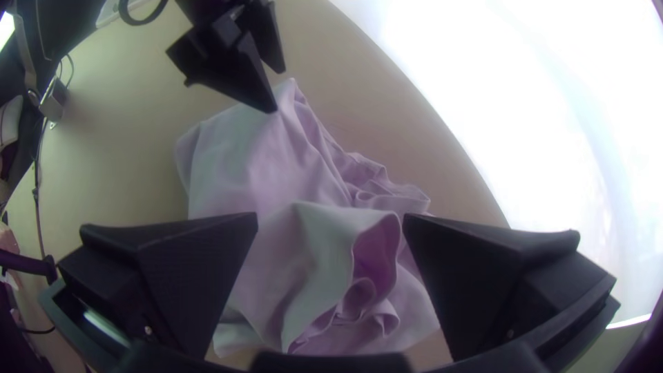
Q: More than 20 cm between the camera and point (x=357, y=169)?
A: yes
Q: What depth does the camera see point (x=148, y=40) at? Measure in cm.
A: approximately 33.5 cm
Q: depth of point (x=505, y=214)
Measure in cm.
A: approximately 31.0 cm
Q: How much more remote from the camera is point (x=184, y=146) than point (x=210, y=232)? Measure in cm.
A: approximately 17.9 cm
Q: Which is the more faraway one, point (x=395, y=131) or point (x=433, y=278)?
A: point (x=395, y=131)
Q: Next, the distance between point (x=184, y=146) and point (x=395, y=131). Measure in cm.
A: approximately 28.3 cm
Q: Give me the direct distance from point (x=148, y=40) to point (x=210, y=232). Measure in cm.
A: approximately 51.0 cm
